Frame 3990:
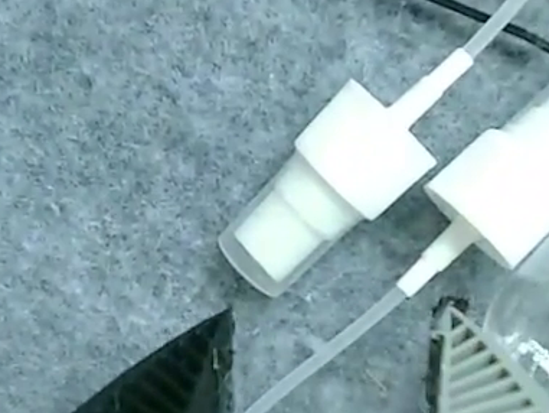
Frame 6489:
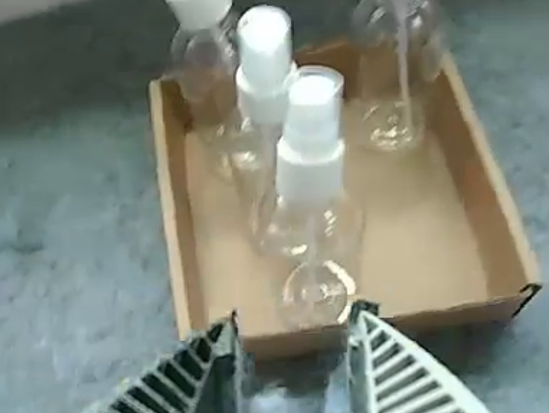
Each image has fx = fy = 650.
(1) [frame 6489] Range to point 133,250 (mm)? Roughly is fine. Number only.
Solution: 341
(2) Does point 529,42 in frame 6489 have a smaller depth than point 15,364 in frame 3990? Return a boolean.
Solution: False
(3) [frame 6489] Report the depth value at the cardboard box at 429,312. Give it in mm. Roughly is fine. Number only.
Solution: 275
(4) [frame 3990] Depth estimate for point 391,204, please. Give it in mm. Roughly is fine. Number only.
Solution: 141
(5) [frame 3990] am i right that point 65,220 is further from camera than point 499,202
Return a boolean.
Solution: True
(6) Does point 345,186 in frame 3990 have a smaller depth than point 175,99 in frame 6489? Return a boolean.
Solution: True
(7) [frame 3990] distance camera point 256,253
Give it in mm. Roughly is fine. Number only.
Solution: 129
